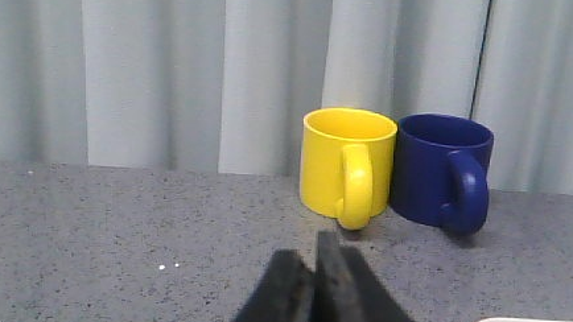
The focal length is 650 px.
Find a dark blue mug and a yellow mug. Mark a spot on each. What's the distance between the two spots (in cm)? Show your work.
Dark blue mug: at (441, 152), depth: about 57.1 cm
Yellow mug: at (347, 143), depth: about 57.2 cm
Difference in the image plane: about 8.3 cm
Depth difference = 57.2 - 57.1 = 0.1 cm
Distance = sqrt(difference in the image plane^2 + depth difference^2) = sqrt(8.3^2 + 0.1^2) = 8.3 cm
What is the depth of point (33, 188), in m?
0.625
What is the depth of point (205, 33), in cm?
65.5
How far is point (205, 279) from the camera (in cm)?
49.7
